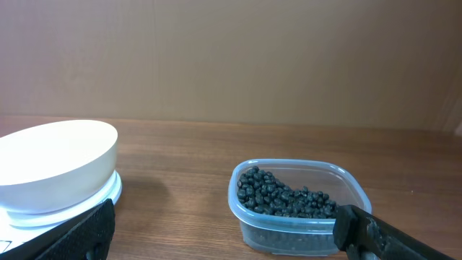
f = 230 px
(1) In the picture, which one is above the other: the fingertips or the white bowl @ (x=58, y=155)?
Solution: the white bowl @ (x=58, y=155)
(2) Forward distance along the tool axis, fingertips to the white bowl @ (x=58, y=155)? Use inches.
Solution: 9.9
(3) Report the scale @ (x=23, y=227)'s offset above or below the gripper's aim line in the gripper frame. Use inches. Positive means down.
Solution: 5.9
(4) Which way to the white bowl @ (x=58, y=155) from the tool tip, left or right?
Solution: left
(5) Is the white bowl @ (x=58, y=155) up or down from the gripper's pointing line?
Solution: down
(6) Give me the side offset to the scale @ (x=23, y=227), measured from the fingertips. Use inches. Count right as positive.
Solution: -9.7
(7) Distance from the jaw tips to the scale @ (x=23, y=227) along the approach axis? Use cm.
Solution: 13.1
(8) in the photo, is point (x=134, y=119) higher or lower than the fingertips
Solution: higher
